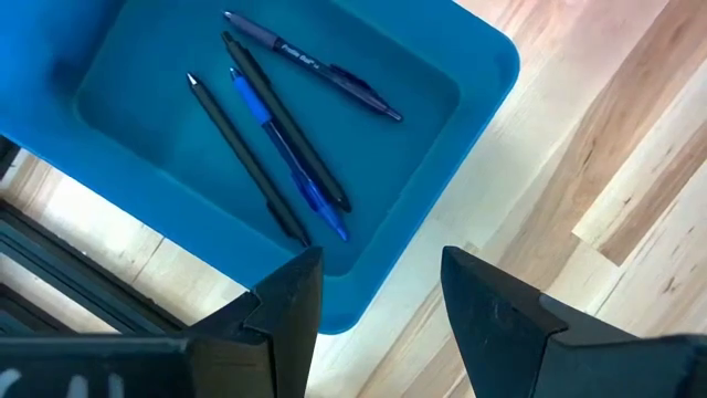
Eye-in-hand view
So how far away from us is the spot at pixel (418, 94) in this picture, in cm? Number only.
25.0
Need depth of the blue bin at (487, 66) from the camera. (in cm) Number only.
20.9
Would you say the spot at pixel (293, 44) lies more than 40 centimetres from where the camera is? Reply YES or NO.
NO
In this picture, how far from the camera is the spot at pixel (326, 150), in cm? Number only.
25.5
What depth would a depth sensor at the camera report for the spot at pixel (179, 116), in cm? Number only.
25.4
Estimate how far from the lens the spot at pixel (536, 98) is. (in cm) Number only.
24.9
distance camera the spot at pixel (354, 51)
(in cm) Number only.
24.9
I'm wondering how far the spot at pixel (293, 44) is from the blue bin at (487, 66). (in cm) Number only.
13.1
